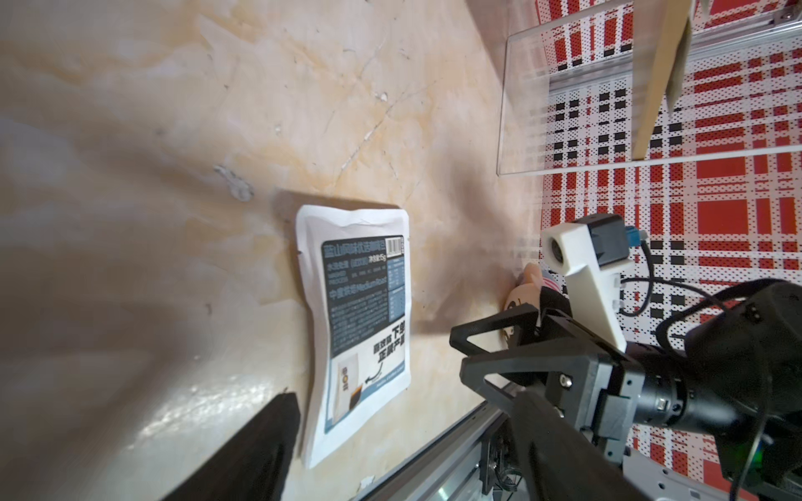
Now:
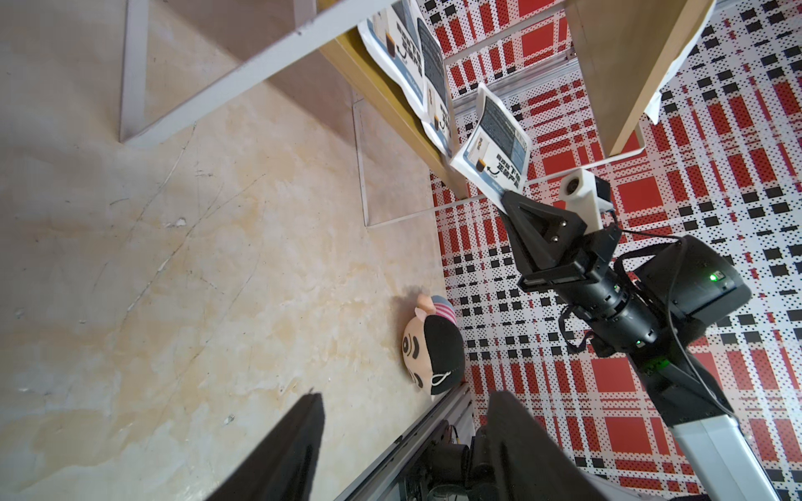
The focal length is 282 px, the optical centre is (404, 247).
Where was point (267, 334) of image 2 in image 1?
[422, 246]
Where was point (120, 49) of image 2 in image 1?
out of view
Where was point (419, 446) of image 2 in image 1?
[502, 414]
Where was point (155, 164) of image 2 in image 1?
[374, 25]
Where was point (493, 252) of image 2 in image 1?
hidden
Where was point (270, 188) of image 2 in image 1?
[443, 95]
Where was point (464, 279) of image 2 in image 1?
hidden
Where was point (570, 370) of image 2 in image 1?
hidden
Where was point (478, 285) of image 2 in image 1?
hidden
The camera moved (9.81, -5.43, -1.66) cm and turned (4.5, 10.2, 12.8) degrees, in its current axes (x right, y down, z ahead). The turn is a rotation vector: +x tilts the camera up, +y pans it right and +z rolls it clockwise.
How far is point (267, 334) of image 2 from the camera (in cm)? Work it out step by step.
Same point in image 1: (422, 246)
Lens distortion: small
Without the rotation = (422, 246) rotated by (-4.5, -10.2, -12.8) degrees = (374, 270)
Disparity in x = 374 - 267 = 107 px
Pixels from centre = 374 - 404 = -30 px
Depth = (focal length * move right - pixels from centre * move ahead) / disparity = (282 * 9.81 - (-30) * (-1.66)) / 107 = (2766.42 - 49.8) / 107 = 2716.62 / 107 = 25.4 cm
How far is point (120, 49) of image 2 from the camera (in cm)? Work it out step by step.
Same point in image 1: out of view, so can't triangulate
Depth: about 19.5 cm
